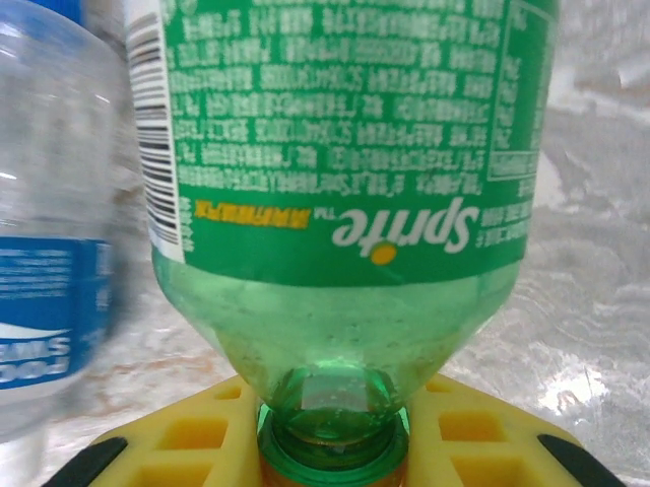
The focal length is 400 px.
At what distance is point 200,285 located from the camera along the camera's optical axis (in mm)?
59

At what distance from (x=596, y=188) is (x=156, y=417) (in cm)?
14.2

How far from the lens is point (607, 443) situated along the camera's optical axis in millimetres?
127

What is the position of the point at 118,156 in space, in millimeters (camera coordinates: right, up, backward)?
(-89, 37, -169)

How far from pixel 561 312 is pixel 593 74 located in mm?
80

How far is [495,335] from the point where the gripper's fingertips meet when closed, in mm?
70

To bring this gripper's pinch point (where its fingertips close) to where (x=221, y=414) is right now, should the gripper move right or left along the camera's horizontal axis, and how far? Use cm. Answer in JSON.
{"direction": "left", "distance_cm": 2.0}

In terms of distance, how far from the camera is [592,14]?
0.130 meters

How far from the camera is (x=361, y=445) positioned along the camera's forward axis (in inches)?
2.75

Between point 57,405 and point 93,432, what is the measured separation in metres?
0.020

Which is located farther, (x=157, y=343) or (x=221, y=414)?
(x=157, y=343)

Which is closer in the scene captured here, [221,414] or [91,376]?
[221,414]

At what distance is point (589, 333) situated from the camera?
0.129m

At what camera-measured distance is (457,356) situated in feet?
0.452

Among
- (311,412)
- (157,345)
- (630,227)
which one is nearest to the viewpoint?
(311,412)

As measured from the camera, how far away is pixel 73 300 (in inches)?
5.16

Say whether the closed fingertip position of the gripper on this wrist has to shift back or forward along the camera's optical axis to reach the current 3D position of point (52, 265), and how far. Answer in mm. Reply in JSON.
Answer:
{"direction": "forward", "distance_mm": 31}

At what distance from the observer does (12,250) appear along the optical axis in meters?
0.117

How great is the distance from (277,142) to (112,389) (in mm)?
164

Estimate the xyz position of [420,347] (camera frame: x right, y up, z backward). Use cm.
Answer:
(1.4, -1.6, -6.0)

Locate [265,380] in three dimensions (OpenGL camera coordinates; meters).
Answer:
(-0.010, -0.023, -0.065)

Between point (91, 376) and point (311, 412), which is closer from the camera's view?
point (311, 412)

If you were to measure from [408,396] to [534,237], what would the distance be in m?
0.090

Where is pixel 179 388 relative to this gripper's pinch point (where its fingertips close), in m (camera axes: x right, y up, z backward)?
(-0.061, -0.023, -0.067)

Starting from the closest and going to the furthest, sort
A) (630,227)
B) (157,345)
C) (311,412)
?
(311,412), (630,227), (157,345)

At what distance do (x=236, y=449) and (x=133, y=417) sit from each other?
0.429 ft

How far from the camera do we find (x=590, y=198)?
0.129 m
